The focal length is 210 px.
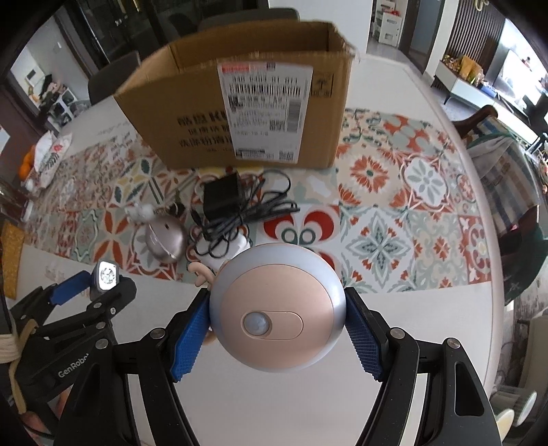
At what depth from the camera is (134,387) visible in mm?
176

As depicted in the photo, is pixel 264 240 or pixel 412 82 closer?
pixel 264 240

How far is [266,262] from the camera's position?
0.304ft

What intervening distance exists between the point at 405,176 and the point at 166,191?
330mm

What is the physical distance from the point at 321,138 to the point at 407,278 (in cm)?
17.6

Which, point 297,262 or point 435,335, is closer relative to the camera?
point 297,262

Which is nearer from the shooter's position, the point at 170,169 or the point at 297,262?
the point at 297,262

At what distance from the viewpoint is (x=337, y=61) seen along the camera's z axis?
0.110m

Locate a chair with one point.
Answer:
(503, 172)

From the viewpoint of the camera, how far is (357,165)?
25.1 cm

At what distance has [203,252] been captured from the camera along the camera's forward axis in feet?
0.626

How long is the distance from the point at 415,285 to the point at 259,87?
250mm

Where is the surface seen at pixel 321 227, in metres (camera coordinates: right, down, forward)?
(0.048, -0.010, 0.227)

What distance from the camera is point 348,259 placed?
0.213 m

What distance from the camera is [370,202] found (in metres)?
0.232

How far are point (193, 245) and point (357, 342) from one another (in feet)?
0.673

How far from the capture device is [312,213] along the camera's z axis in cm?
23.3

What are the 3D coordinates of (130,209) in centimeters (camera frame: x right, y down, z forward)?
(-19.7, -3.6, 23.3)
